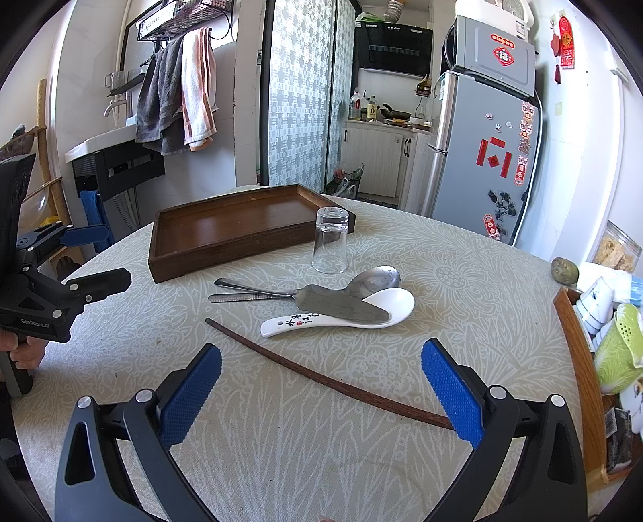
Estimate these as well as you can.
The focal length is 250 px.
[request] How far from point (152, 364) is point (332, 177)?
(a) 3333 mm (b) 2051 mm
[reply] (b) 2051 mm
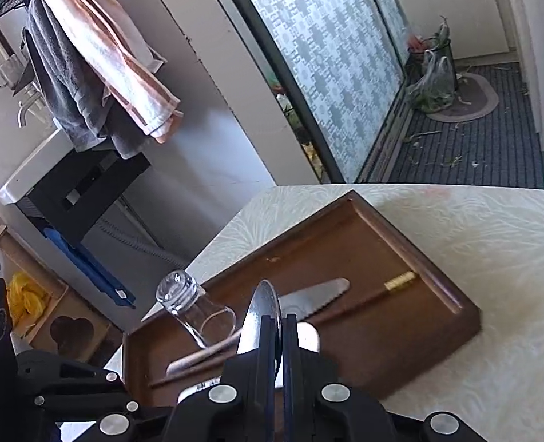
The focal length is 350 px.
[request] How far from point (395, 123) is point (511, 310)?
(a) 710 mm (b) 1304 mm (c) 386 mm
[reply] (b) 1304 mm
